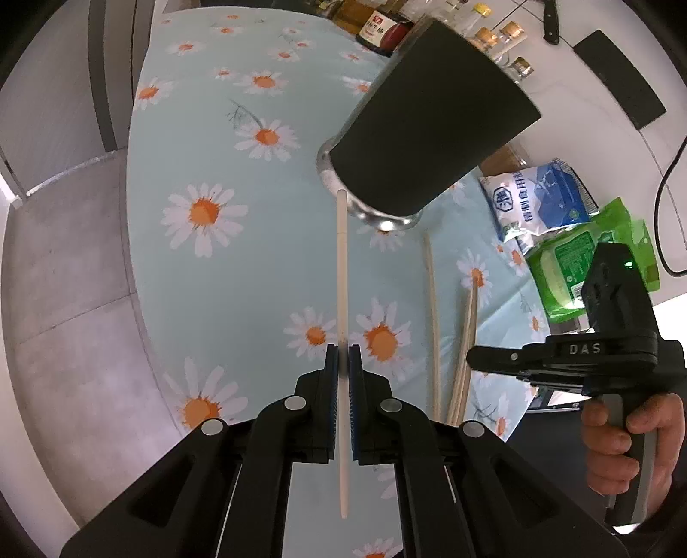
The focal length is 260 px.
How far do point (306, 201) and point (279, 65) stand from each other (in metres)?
0.24

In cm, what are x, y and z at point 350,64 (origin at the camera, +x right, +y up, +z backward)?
(0.8, 37.5, -32.9)

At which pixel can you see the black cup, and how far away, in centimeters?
(429, 128), 13.9 centimeters

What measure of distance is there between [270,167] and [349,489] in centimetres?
25.7

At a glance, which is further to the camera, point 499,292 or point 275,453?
point 499,292

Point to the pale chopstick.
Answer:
(342, 275)

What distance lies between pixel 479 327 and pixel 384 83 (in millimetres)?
244

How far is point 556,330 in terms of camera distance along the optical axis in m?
0.36

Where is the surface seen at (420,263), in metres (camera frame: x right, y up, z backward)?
(0.070, 0.022, -0.240)

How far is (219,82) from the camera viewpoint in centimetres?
20.3

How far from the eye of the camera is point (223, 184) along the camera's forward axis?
0.18 meters

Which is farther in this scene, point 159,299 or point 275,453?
point 159,299

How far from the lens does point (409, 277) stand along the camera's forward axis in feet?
0.75

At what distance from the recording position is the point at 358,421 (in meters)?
0.07

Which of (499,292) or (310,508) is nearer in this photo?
(310,508)

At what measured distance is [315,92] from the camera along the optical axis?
10.26 inches

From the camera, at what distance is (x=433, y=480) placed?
1.88 inches

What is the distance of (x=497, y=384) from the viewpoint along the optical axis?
245 millimetres

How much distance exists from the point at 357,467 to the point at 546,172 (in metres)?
0.46
